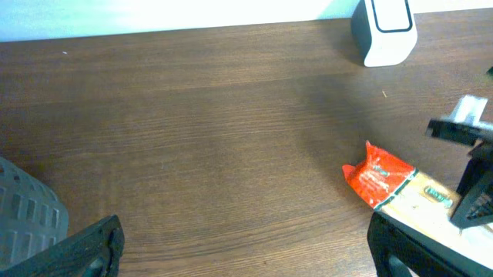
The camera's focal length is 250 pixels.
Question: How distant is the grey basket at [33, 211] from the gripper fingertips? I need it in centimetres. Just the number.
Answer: 28

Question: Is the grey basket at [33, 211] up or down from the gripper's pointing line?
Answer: down

